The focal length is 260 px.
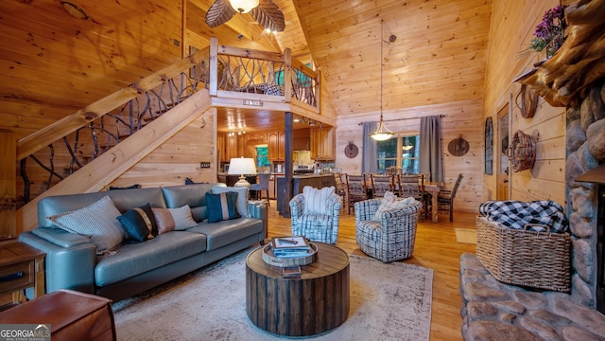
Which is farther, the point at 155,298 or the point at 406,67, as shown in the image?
the point at 406,67

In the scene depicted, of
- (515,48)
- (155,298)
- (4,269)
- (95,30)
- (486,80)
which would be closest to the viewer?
(4,269)

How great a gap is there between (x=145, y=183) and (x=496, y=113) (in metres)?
5.96

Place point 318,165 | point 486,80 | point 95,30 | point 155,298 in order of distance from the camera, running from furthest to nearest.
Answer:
point 318,165 > point 486,80 > point 95,30 > point 155,298

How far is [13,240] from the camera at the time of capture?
2.37 metres

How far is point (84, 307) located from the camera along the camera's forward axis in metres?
1.27

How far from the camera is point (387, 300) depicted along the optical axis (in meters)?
2.20

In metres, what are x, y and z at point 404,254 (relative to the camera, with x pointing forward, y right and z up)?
(3.06, 1.22, -1.00)

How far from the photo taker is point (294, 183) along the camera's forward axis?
18.5 feet

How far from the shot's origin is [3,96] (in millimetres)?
3381

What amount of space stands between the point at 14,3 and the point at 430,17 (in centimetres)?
661

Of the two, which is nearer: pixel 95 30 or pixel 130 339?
pixel 130 339

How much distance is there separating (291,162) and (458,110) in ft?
14.0

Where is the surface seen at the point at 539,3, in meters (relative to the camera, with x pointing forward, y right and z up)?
(2.49, 2.32, 1.63)

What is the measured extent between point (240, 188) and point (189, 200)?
2.30 ft

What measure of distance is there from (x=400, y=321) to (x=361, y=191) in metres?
3.61

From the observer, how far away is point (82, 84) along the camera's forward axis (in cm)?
416

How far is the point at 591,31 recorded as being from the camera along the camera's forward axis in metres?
1.16

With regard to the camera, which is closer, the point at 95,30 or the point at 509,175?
the point at 509,175

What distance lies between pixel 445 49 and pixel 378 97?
5.94 feet

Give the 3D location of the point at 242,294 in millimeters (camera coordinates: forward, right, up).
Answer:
(2299, -541, -1112)

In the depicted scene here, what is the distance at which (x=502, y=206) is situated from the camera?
2.03 meters

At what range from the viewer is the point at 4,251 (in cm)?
170
